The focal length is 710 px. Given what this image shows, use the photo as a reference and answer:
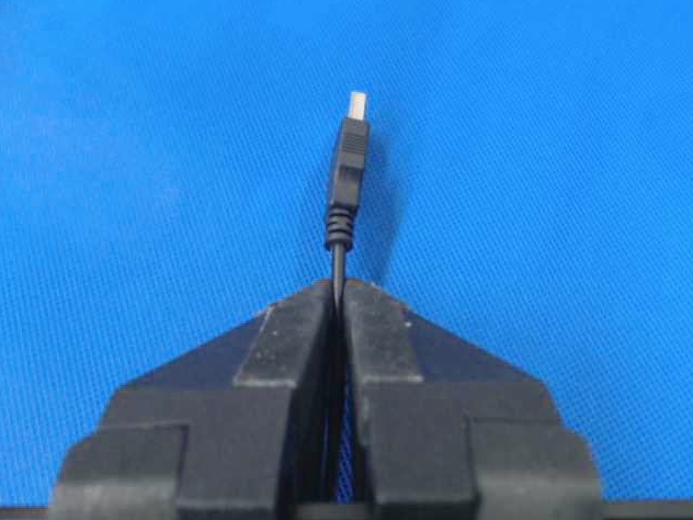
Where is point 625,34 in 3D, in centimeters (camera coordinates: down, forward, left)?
(-7.0, 22.1, -8.6)

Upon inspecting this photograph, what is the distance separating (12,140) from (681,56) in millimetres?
197

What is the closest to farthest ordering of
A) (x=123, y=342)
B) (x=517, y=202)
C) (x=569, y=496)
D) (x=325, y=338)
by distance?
(x=569, y=496) < (x=325, y=338) < (x=123, y=342) < (x=517, y=202)

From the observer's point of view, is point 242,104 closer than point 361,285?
No

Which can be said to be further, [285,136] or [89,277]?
[285,136]

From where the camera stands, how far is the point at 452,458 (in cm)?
7.8

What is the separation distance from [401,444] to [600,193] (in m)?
0.132

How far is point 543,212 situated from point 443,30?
0.235 ft

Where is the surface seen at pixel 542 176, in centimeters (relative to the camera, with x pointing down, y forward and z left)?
(-2.3, 19.3, -5.3)

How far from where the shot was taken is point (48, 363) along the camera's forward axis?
0.540 feet

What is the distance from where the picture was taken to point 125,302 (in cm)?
17.3

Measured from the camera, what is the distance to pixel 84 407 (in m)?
0.159

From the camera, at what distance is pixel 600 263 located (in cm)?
18.0

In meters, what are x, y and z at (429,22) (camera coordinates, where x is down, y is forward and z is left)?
(-0.074, 0.224, -0.026)

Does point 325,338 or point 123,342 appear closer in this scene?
point 325,338

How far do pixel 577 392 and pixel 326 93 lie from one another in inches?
4.26

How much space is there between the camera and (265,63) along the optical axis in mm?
215

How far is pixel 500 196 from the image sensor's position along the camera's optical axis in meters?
0.190

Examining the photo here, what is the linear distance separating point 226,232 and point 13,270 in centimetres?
5.3

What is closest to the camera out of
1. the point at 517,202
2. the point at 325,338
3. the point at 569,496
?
the point at 569,496

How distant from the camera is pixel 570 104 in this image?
0.206m

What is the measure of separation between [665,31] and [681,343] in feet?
0.351

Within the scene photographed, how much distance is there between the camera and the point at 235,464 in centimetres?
7.8
